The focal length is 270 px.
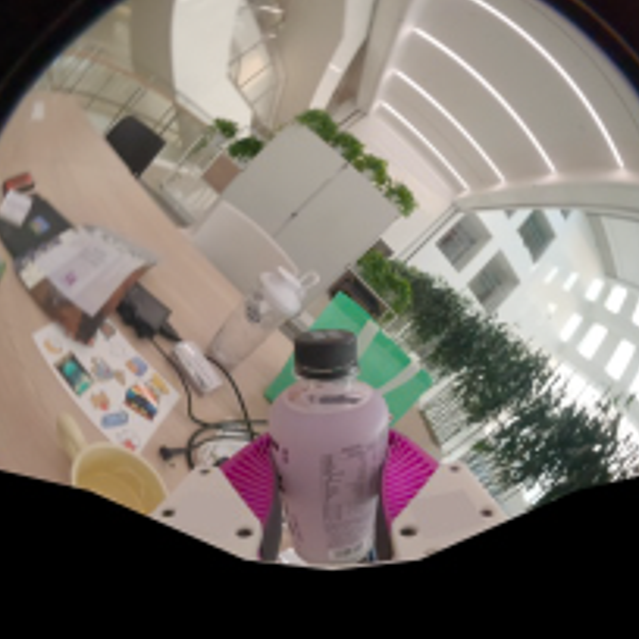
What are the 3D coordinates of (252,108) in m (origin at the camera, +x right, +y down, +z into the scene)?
(-1.426, -4.248, 4.125)

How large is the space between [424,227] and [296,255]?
236.89 inches

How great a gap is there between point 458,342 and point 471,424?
1278 mm

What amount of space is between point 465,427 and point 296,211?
9.560 feet

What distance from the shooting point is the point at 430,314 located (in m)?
4.250

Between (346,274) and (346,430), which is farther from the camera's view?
(346,274)

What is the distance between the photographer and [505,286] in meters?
5.772

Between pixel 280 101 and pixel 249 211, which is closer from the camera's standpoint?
pixel 249 211

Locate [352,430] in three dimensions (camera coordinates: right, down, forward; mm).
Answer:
(12, 41, 94)

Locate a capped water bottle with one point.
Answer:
(327, 458)

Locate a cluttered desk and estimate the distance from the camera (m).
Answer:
[108, 302], 0.310 m

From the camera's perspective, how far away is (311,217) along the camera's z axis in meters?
2.643

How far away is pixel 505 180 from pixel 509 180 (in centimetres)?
16.0

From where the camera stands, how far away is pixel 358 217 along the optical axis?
8.634 ft

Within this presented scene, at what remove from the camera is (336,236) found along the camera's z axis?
2.695 m

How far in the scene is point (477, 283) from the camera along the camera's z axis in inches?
245.97

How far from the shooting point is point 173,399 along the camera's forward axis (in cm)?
34.4

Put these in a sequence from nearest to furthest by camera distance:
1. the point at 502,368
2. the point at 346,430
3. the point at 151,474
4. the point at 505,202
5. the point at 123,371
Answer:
the point at 346,430 < the point at 151,474 < the point at 123,371 < the point at 502,368 < the point at 505,202

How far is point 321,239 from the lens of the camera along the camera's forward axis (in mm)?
2705
